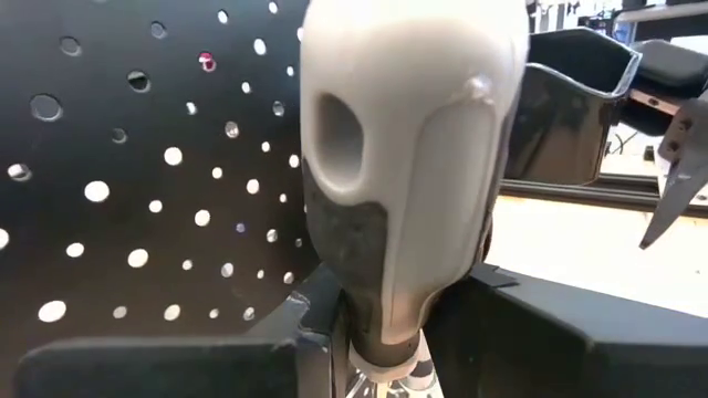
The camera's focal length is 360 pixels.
dist point (282, 348) to the grey-and-black handle at pixel (404, 166) (metres): 0.031
dist point (643, 61) to the perforated panel at pixel (132, 166) (metres): 0.266
dist point (461, 259) to point (273, 51) (metres): 0.119
dist point (529, 233) to point (250, 95) (metres): 0.458
